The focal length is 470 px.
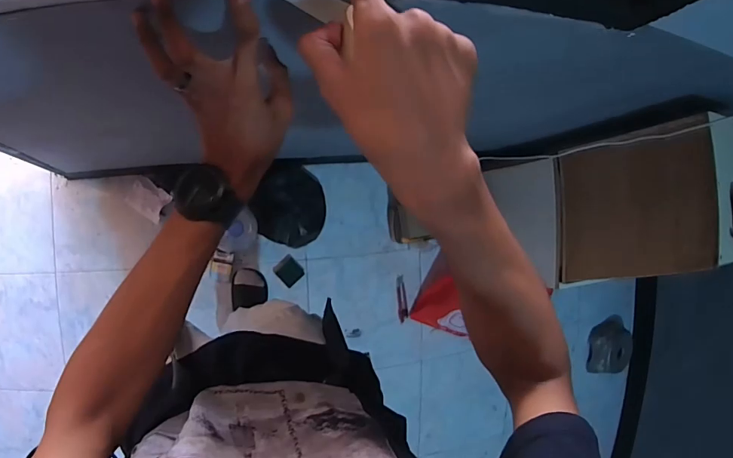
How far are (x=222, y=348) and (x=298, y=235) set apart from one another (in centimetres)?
85.2

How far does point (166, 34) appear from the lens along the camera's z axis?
0.989ft

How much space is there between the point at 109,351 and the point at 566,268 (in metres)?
1.12

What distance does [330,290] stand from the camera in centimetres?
145.1

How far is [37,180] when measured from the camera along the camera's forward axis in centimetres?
117.3

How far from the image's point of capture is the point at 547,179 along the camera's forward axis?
122.9 centimetres

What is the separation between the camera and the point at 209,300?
52.46 inches

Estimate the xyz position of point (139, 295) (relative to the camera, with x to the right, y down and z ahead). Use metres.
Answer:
(-0.180, 0.056, 0.343)

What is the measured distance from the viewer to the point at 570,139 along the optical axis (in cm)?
105.0

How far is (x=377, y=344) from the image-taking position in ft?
5.01

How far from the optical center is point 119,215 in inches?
49.26

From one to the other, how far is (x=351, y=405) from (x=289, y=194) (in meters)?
0.97

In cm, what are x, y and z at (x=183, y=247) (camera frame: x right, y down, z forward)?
(-15.0, 1.6, 36.6)

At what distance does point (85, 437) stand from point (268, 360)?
0.25 m

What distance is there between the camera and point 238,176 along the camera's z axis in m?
0.38

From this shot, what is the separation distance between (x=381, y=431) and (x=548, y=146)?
0.94 metres

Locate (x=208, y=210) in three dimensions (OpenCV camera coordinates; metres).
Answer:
(-0.128, -0.014, 0.364)
